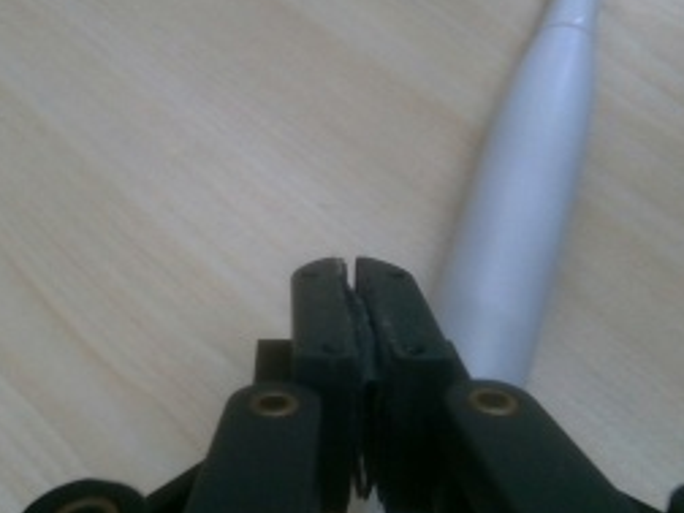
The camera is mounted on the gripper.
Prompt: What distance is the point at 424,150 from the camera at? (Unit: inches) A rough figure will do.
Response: It's roughly 7 in from the lens.

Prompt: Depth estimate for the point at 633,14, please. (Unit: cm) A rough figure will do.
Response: I'd say 19 cm.

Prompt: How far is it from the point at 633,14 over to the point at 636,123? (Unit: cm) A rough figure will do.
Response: That's roughly 4 cm.

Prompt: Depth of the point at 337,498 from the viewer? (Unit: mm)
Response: Approximately 74 mm.

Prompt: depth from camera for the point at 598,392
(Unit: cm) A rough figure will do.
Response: 15 cm from the camera.

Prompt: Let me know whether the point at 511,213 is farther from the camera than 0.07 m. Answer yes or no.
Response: Yes.

